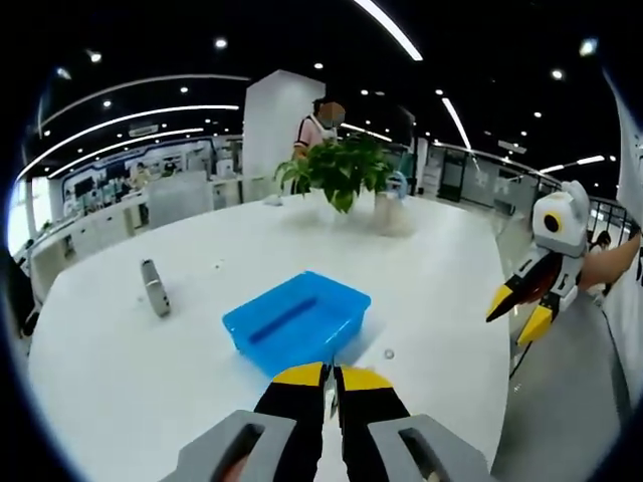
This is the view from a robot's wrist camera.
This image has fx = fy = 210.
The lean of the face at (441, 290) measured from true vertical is 90°.
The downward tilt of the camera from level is 22°.
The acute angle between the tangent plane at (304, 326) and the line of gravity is 89°.
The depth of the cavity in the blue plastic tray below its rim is 2.0 inches.
